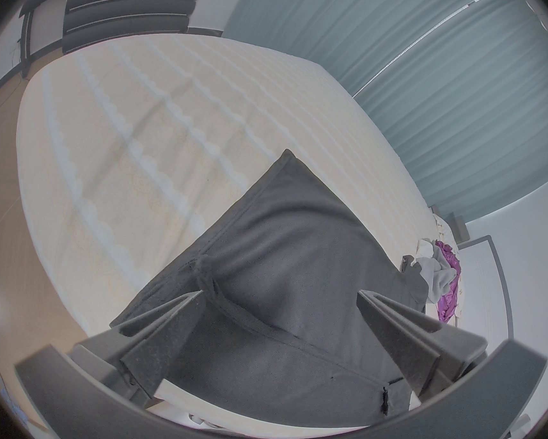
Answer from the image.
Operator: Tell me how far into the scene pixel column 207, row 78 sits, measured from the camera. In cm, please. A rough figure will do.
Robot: 24 centimetres
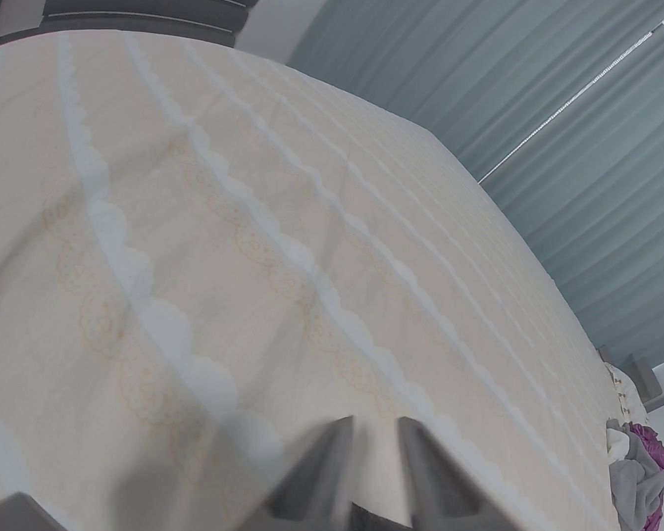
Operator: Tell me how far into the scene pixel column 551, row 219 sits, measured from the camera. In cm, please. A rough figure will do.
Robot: 105 centimetres
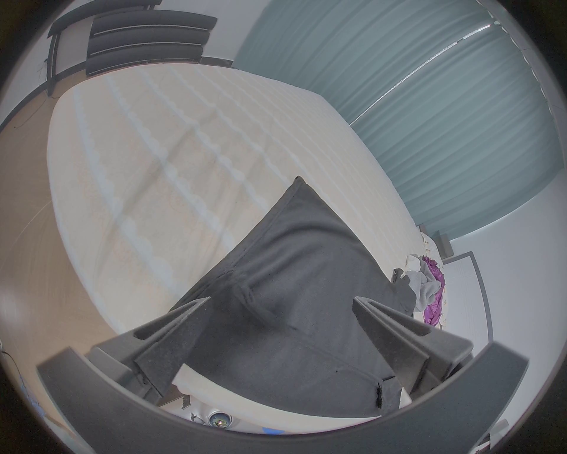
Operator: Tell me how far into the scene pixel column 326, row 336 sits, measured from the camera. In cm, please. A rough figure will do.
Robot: 19 centimetres
